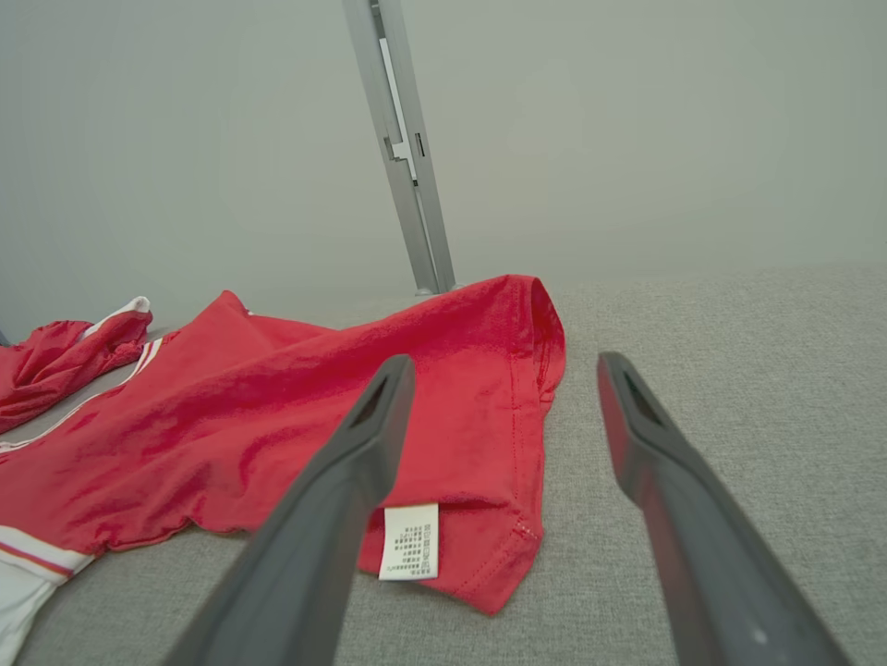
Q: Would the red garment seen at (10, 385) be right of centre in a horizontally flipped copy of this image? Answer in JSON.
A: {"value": "yes"}
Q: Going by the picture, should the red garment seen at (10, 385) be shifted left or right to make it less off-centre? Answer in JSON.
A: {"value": "right"}
